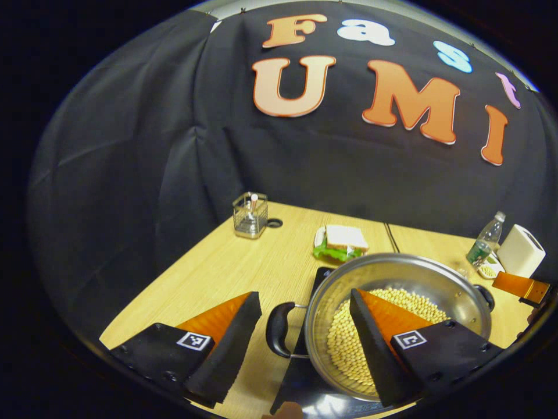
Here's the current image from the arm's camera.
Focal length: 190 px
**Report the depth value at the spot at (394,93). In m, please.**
0.385 m

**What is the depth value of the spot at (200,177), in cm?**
72.0 cm

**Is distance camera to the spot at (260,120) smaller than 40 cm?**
no

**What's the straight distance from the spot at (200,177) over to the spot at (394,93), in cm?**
80.4 cm

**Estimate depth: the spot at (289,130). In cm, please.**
58.6 cm

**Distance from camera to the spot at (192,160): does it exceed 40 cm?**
yes

